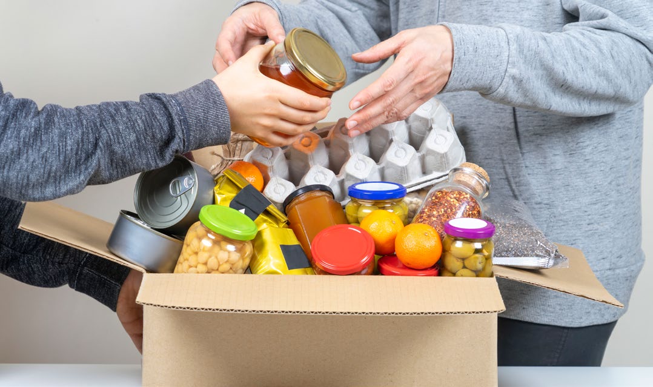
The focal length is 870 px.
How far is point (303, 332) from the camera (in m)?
0.951
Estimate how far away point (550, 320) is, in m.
1.288
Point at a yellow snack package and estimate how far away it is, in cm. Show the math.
Position in the image: (268, 224)
Endpoints: (223, 171), (297, 274)
Size in the image = sqrt((297 - 223)^2 + (274 - 171)^2) = 127 px
Real size: about 15.6 cm
Distance = focal length * real size / size in the image = 870 * 15.6 / 127 = 106.9 cm
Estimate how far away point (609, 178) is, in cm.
128.2
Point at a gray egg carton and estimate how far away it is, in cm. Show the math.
Position in the image: (364, 155)
Endpoints: (262, 173), (458, 140)
Size in the image = sqrt((458 - 262)^2 + (173 - 140)^2) = 199 px
Real size: about 28.7 cm
Distance = focal length * real size / size in the image = 870 * 28.7 / 199 = 125.5 cm
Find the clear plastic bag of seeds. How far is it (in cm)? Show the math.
Position in the image: (520, 237)
Endpoints: (486, 200), (549, 268)
Size in the image = sqrt((549 - 486)^2 + (268 - 200)^2) = 93 px
Real size: about 11.6 cm
Distance = focal length * real size / size in the image = 870 * 11.6 / 93 = 108.5 cm
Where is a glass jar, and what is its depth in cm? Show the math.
Position in the image: (304, 66)
Endpoints: (259, 67), (343, 65)
Size in the image = sqrt((343 - 259)^2 + (67 - 65)^2) = 84 px
Real size: about 10.5 cm
Distance = focal length * real size / size in the image = 870 * 10.5 / 84 = 108.8 cm
